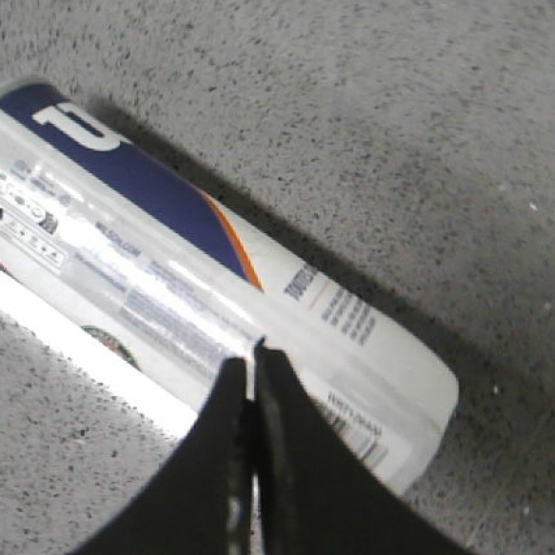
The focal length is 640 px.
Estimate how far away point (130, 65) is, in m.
0.317
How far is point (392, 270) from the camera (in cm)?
29.4
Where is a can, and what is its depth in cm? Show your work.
Position in the image: (130, 249)
Endpoints: (138, 367), (241, 218)
Apparent size = √((241 − 138)² + (367 − 218)²) = 181 px
True size ≈ 6.7 cm
Distance from the camera = focal length × true size ÷ apparent size = 640 × 6.7 ÷ 181 = 23.7 cm
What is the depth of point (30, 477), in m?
0.294
